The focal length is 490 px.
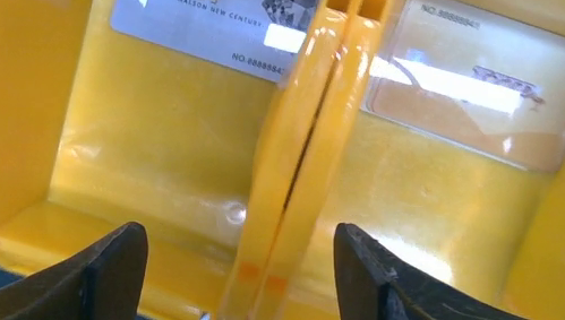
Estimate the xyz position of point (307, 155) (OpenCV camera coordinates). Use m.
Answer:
(0.007, -0.001, 0.148)

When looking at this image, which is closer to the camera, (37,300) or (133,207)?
(37,300)

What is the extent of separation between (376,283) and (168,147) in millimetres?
151

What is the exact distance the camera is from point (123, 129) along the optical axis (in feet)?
0.75

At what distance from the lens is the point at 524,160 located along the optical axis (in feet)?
0.72

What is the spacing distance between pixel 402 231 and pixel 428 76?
71 millimetres

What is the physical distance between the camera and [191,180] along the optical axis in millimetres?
230

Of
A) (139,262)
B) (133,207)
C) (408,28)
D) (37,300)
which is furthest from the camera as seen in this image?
(133,207)

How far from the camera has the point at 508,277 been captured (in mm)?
228

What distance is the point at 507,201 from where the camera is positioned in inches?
8.78

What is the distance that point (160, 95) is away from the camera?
0.22 meters

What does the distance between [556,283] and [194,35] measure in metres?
0.18

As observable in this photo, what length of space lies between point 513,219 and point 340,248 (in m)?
0.12

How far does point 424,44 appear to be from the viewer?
21.3cm

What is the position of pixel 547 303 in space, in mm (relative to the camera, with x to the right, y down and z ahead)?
(106, 58, 197)

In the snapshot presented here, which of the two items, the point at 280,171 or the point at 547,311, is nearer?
the point at 280,171

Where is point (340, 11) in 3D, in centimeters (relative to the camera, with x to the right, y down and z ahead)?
(1.6, -4.2, 14.1)

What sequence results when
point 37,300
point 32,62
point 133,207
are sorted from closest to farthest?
point 37,300 < point 32,62 < point 133,207

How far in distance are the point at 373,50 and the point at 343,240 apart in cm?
5.5

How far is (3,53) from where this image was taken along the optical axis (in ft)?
0.56

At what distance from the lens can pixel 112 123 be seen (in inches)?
8.95

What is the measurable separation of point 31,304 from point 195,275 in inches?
5.32

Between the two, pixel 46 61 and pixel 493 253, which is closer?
pixel 46 61
